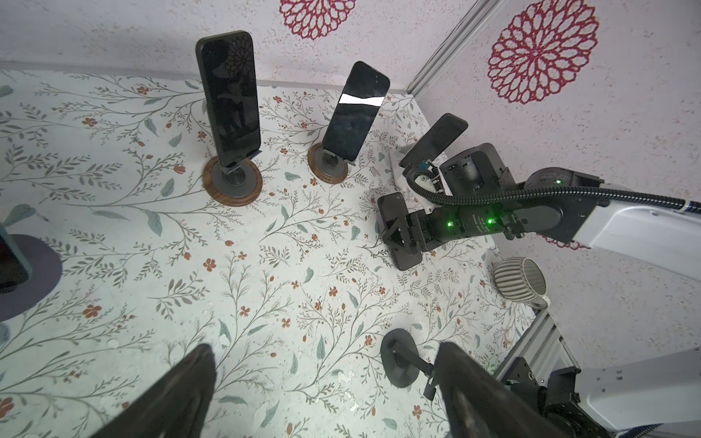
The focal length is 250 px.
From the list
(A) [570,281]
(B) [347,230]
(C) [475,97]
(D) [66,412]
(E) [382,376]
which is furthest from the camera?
(C) [475,97]

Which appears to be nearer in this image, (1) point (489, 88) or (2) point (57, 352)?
(2) point (57, 352)

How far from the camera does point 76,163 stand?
0.325 metres

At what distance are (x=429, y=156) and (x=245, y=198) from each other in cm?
42.0

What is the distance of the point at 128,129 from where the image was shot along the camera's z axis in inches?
14.58

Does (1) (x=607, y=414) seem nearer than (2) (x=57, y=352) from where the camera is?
No

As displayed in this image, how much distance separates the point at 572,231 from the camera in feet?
0.925

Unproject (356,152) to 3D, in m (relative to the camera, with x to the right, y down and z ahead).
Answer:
(0.050, -0.113, 0.462)

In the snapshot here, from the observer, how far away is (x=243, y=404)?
0.307 metres

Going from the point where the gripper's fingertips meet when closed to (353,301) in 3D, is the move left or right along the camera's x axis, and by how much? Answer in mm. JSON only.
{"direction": "right", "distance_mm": 41}

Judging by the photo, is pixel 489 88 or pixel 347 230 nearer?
pixel 347 230

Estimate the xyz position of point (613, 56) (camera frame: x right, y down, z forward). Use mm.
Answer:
(586, -308, 505)

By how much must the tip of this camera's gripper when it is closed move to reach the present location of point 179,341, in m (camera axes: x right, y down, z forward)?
(-0.184, 0.093, 0.208)

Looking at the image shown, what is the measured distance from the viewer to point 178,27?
409mm

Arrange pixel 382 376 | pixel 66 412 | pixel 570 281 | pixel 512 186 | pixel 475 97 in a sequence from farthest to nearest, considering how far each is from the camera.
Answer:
1. pixel 475 97
2. pixel 570 281
3. pixel 382 376
4. pixel 512 186
5. pixel 66 412

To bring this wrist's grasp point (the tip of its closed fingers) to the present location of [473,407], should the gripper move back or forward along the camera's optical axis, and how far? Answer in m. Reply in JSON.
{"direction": "back", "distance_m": 0.019}

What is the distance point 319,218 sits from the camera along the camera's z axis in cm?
46.3

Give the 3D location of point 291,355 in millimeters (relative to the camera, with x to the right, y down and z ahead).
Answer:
(-54, 187, 352)

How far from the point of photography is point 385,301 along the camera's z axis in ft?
1.501

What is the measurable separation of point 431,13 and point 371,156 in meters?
0.376

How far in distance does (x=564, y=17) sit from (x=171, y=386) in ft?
2.868

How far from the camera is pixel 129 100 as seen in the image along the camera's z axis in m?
0.388

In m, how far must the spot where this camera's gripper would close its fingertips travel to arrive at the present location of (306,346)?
0.304

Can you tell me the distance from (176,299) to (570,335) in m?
0.925

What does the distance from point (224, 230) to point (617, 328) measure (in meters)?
0.894

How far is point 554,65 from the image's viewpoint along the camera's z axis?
576mm

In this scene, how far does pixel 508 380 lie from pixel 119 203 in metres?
0.755
